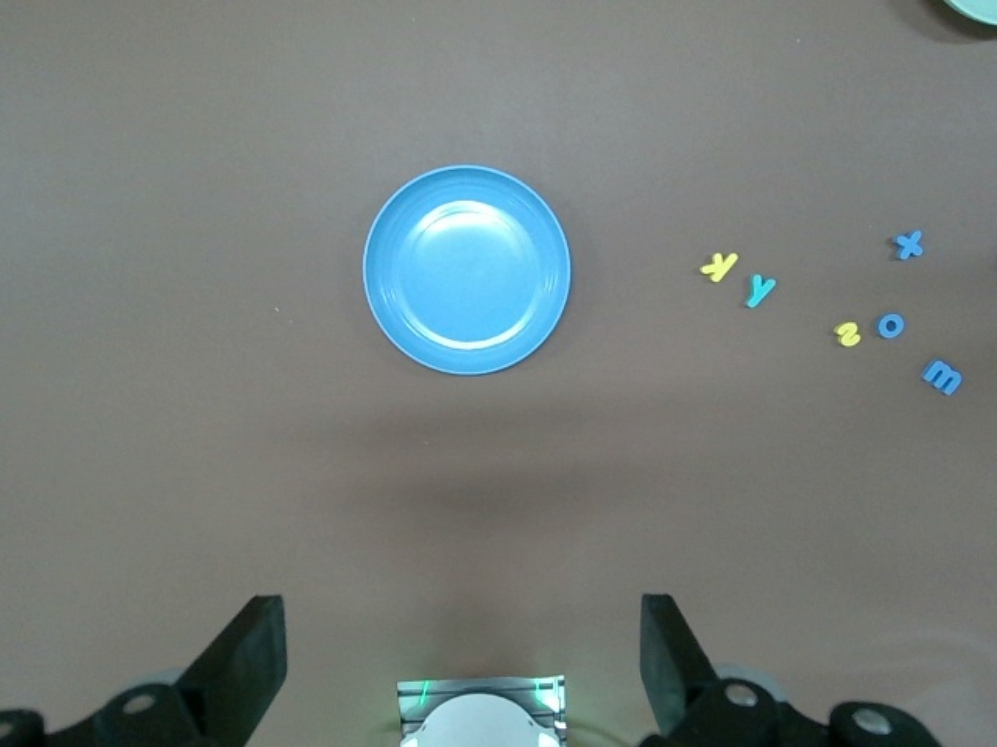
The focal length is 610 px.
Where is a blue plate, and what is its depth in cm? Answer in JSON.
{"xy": [468, 268], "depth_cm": 59.1}
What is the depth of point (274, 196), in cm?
58.2
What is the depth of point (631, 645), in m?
0.688
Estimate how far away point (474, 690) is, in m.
0.700
